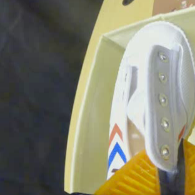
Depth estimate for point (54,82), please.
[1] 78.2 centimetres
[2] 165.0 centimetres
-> 1
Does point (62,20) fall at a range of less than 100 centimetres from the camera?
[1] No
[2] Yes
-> 2
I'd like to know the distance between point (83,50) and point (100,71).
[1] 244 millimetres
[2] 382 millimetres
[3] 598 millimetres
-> 3
